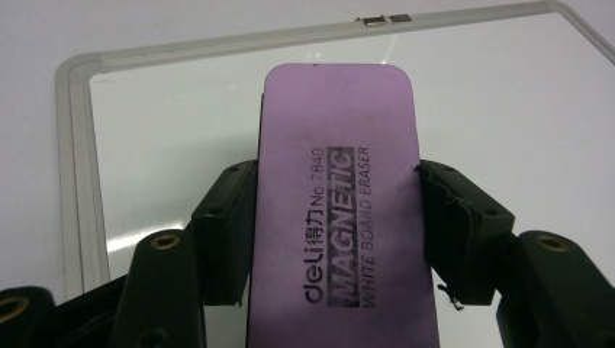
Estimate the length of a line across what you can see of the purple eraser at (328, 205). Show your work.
Actual size: about 4.5 cm
Endpoints: (257, 205), (421, 205)
Size in the image = 421 - 257 = 164 px
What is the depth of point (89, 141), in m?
0.175
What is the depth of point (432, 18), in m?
0.276
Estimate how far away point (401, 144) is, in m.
0.092
